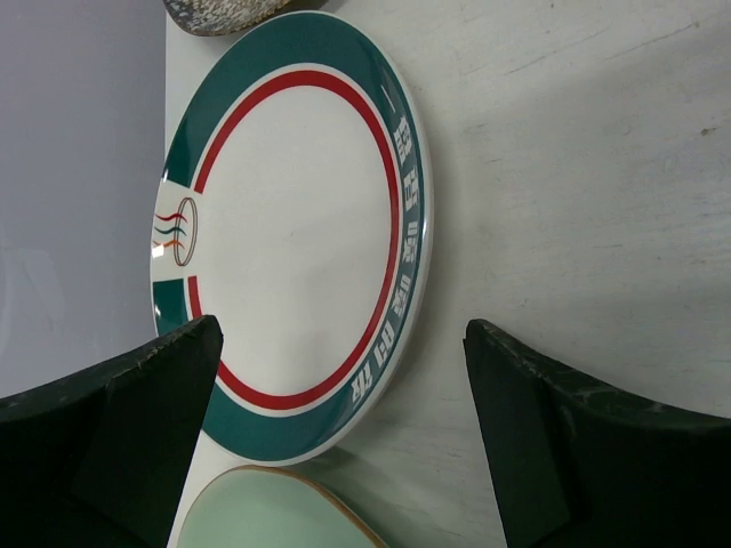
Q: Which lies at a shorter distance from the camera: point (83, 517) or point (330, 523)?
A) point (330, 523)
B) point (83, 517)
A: B) point (83, 517)
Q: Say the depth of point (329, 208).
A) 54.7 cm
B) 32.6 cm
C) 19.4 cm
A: C) 19.4 cm
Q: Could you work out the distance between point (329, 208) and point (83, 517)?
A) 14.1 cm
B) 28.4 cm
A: A) 14.1 cm
